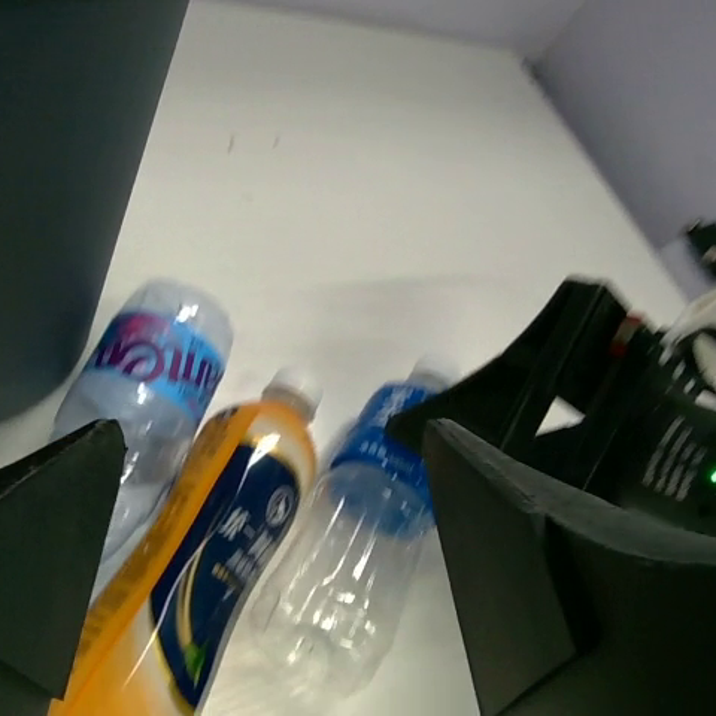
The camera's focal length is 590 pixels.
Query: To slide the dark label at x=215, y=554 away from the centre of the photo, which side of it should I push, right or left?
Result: Right
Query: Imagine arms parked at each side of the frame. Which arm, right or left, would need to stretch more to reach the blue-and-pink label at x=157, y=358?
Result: Right
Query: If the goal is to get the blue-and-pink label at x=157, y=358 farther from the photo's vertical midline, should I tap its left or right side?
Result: Right
